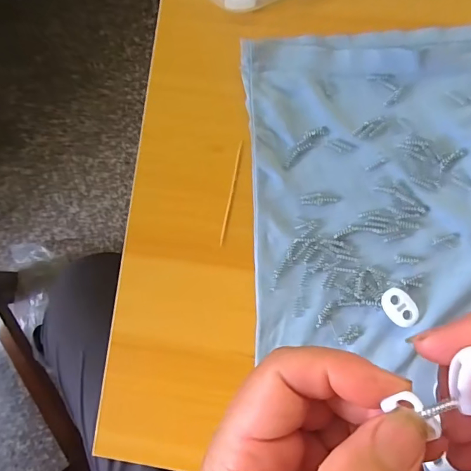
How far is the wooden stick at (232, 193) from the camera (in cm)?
24.6
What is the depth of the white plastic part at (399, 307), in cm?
23.1
